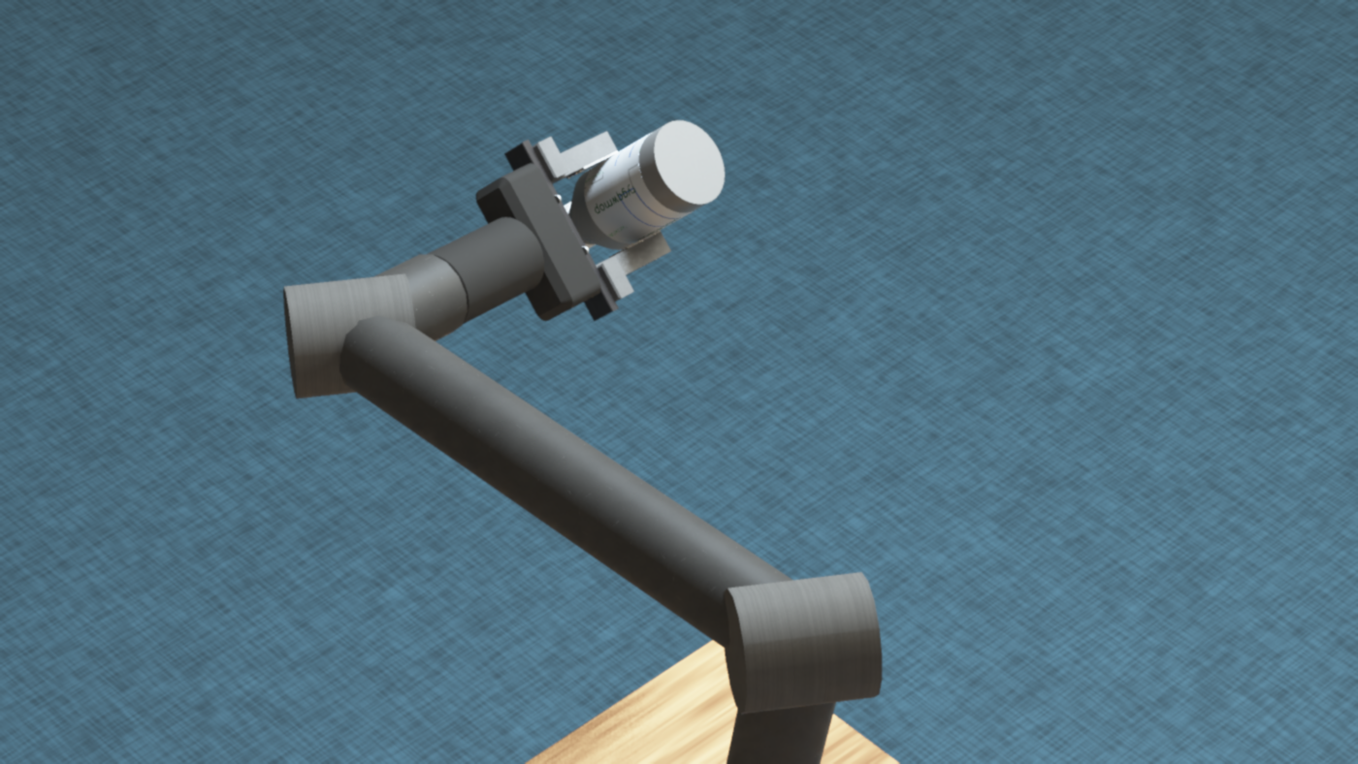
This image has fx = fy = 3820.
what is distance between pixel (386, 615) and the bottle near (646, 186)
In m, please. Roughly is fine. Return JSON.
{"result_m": 1.2}
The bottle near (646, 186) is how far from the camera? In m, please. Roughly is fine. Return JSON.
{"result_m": 2.2}
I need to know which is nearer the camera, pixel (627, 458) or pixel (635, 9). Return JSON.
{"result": "pixel (627, 458)"}
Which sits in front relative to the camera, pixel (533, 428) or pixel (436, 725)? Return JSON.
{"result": "pixel (533, 428)"}
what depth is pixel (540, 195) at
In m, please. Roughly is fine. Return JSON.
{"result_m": 2.2}
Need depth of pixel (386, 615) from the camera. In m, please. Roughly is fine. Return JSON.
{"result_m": 3.4}
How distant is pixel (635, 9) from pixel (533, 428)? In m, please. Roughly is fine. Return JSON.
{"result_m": 2.1}
